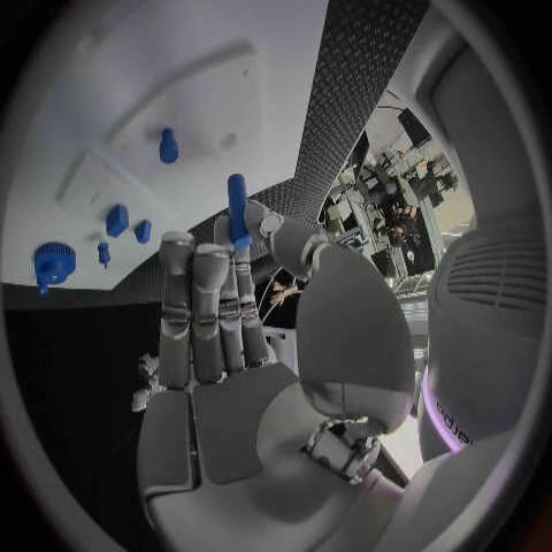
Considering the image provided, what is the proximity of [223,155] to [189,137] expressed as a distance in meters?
0.041

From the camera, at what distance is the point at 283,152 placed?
163mm

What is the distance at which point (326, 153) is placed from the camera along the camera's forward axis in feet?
0.659

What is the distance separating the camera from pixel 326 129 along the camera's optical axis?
154mm

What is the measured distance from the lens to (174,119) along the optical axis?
7.4cm

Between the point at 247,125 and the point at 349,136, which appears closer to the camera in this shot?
the point at 247,125

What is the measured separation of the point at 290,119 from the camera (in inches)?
4.80

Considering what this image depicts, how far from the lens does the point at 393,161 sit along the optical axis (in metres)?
1.695

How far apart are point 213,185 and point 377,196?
8.166ft

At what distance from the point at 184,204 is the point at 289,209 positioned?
233mm

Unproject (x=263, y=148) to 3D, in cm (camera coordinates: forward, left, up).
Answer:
(14.6, 1.0, 10.8)

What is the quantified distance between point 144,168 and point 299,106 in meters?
0.144

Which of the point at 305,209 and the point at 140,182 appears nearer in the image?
the point at 140,182

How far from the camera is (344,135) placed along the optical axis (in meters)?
0.173

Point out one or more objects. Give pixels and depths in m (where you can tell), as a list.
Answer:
- gear (52,263)
- raised white plate (219,99)
- short blue peg (168,146): 0.070 m

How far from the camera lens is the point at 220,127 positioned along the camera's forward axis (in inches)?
3.97

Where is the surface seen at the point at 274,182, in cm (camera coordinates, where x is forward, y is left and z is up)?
(21.4, -0.2, 10.9)

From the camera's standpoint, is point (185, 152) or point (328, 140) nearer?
point (185, 152)
